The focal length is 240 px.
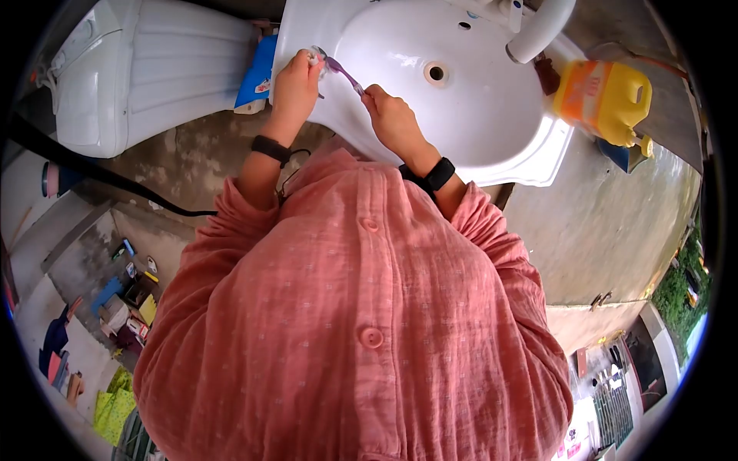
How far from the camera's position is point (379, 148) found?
40.8cm

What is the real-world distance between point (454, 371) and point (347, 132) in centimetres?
37.7

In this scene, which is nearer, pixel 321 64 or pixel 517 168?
pixel 321 64

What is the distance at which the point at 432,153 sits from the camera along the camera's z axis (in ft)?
1.009

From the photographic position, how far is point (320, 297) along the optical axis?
15.4 centimetres

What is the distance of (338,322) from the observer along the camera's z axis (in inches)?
5.78

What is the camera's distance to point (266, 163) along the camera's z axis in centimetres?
30.6

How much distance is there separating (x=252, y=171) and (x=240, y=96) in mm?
610

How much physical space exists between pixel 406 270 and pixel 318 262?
0.218 ft

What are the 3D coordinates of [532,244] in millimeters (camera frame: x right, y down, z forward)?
(1152, 191, 1253)

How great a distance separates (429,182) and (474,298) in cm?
17.3

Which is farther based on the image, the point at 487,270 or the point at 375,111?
the point at 375,111

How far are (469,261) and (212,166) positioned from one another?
1.489m

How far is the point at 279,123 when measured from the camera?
0.955 feet

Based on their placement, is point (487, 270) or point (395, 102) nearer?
point (487, 270)

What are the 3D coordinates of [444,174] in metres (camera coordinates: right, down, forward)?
(0.113, -0.054, 0.298)

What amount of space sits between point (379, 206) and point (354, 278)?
0.265ft

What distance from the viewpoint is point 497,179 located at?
16.46 inches

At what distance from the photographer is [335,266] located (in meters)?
0.168

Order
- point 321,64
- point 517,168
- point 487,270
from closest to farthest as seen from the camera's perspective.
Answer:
point 487,270 < point 321,64 < point 517,168

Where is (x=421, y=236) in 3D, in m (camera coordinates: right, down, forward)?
(0.053, 0.018, 0.198)

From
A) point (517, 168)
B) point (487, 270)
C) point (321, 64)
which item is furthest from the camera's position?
point (517, 168)

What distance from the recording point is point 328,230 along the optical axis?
0.185 metres
